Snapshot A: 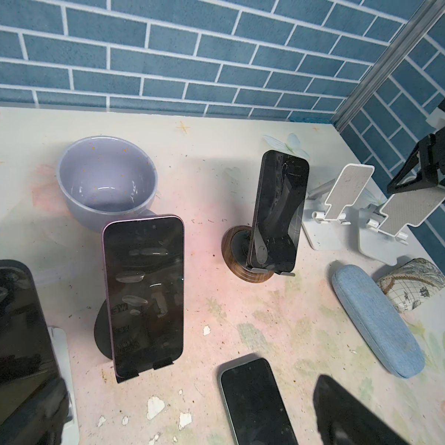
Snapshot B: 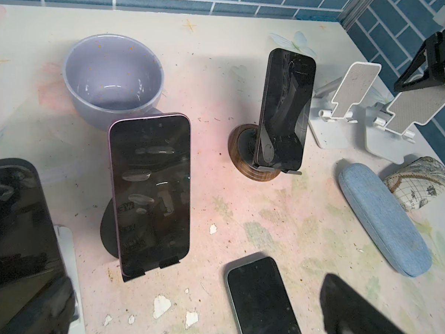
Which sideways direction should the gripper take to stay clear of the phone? Right.
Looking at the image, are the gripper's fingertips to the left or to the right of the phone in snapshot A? Right.
